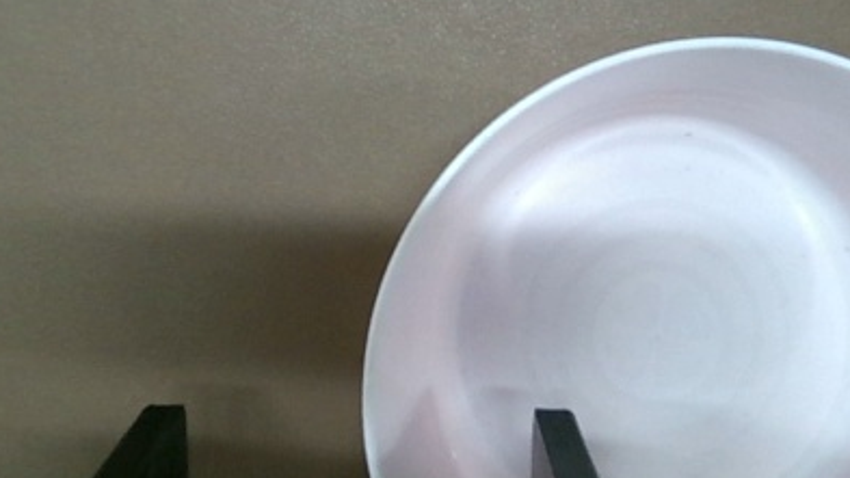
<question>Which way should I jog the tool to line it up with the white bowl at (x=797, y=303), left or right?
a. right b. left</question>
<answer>a.</answer>
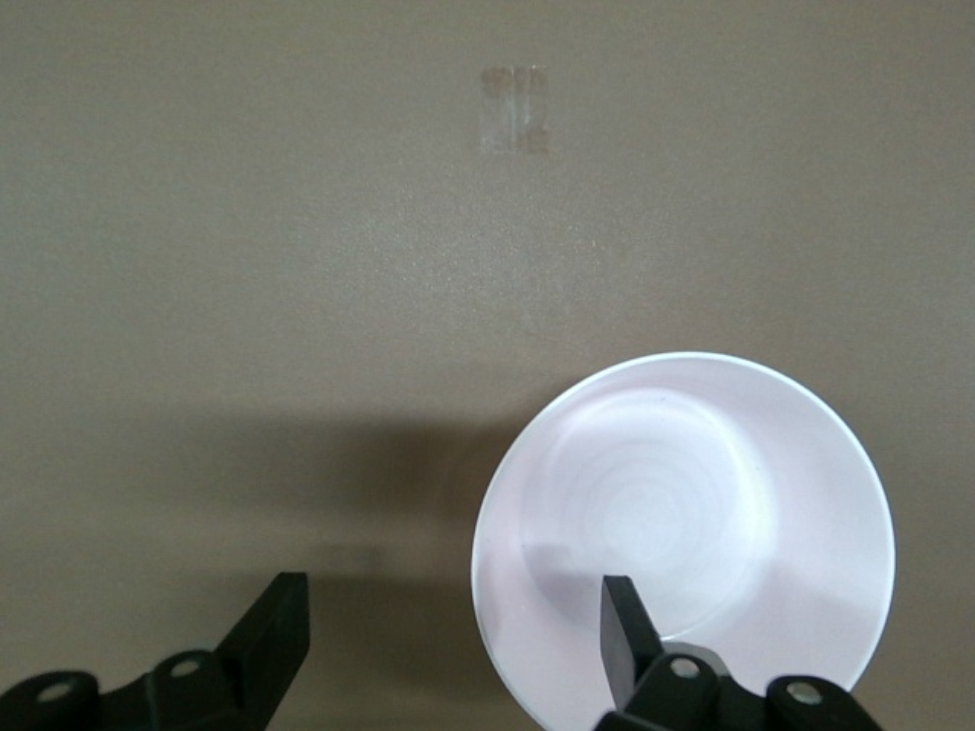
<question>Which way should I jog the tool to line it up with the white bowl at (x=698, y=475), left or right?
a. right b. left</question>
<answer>a.</answer>
